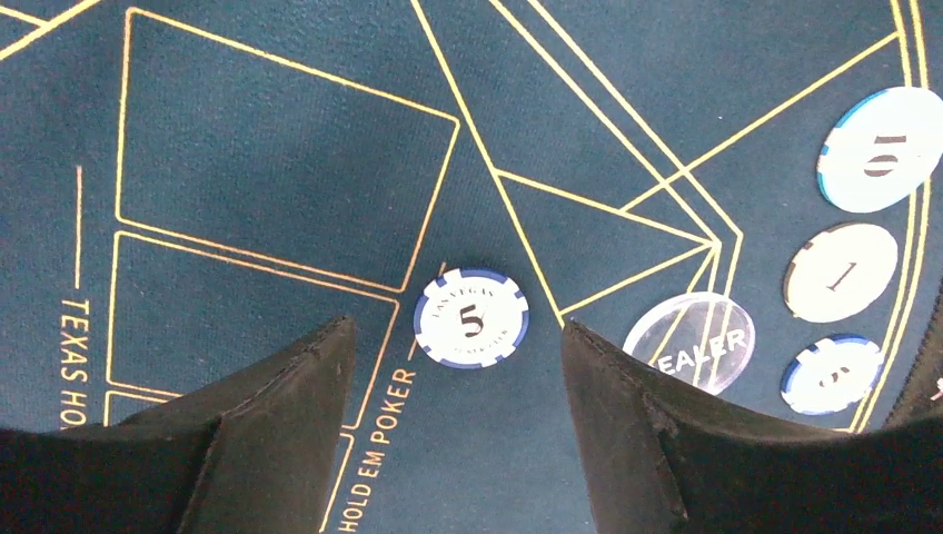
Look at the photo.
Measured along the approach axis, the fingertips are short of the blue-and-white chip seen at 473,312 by 0.012 m.
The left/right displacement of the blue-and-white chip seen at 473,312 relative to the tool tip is 0.006 m to the right.
